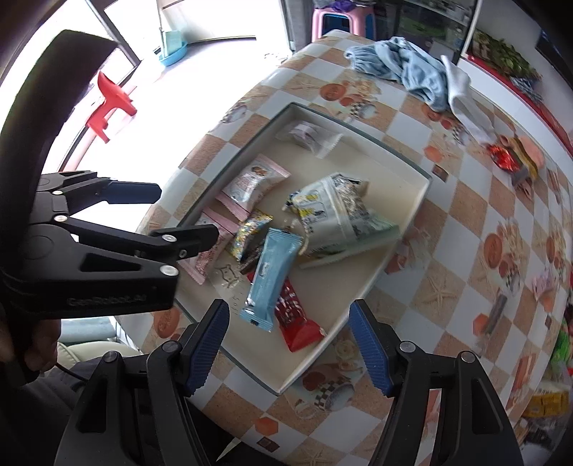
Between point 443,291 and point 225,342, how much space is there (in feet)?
0.842

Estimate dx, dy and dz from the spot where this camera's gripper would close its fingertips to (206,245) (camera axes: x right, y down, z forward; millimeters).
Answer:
(-54, -36, 6)

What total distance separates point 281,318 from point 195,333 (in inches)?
5.48

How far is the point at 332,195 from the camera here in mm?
192

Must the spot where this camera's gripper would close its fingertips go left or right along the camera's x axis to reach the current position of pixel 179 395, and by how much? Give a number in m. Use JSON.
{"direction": "left", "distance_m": 0.038}

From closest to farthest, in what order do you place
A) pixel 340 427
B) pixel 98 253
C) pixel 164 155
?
pixel 98 253 < pixel 340 427 < pixel 164 155

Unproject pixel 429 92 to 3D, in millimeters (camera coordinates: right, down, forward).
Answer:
(233, -252, 244)

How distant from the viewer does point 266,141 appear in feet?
0.881

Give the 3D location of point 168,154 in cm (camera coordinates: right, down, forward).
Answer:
(-69.4, -52.0, 105.8)

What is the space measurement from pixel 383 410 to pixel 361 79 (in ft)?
1.642

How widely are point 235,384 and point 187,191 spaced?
0.851ft

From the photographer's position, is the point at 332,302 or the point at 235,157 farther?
the point at 235,157

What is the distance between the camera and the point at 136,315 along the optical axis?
25.3 centimetres

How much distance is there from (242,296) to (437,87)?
1.359 feet

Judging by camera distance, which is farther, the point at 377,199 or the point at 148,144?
the point at 148,144

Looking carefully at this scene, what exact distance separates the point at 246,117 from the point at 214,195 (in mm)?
141

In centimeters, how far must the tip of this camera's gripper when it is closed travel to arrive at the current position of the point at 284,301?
8.9

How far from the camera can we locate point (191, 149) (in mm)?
296

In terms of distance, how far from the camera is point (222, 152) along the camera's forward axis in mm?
285

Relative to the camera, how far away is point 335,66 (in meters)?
0.307

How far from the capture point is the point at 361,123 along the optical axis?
0.895ft

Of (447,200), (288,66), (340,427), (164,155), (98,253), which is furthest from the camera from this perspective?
(164,155)

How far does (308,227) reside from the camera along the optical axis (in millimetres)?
191

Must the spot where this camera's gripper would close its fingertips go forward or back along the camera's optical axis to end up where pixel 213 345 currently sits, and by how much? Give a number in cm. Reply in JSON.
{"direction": "back", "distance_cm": 3.7}

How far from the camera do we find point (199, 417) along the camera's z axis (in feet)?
0.672

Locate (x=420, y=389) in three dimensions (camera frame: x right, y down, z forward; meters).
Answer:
(0.044, 0.048, 0.052)

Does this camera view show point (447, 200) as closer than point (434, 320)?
No
